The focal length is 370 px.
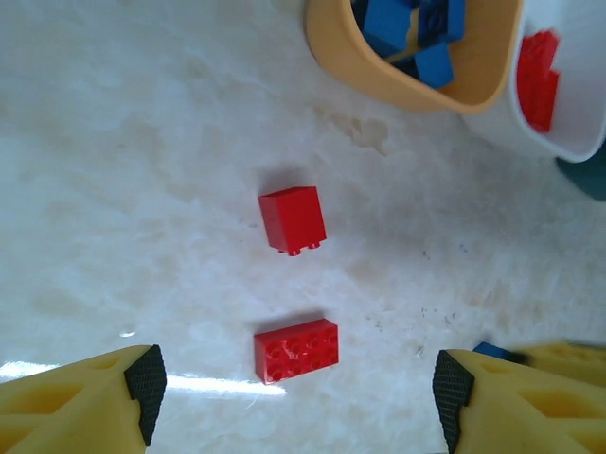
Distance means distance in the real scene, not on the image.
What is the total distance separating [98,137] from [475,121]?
1.043 feet

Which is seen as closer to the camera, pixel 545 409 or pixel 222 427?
pixel 545 409

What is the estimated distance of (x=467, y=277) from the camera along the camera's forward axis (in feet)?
1.272

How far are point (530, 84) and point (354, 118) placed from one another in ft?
0.680

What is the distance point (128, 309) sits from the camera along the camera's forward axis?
0.235 metres

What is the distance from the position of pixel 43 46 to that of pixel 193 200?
11.7 centimetres

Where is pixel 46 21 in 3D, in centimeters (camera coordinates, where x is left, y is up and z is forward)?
(13.7, 11.5, 20.2)

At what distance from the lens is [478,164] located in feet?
1.248

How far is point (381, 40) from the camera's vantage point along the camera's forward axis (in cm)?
26.8

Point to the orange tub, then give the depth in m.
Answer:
[379, 80], 0.255 m

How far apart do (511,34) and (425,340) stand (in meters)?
0.276

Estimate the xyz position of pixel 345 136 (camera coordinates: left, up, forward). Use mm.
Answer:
(-39, 76, 301)

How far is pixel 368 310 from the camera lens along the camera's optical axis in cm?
32.8

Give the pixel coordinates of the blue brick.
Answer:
(492, 351)

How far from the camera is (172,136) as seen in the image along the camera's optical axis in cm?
23.8

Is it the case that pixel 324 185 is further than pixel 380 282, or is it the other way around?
pixel 380 282

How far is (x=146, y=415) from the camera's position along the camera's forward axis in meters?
0.084

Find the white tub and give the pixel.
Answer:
(559, 137)

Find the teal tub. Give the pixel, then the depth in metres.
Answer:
(592, 180), 0.428 metres

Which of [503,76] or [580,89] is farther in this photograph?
[580,89]

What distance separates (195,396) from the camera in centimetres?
26.0
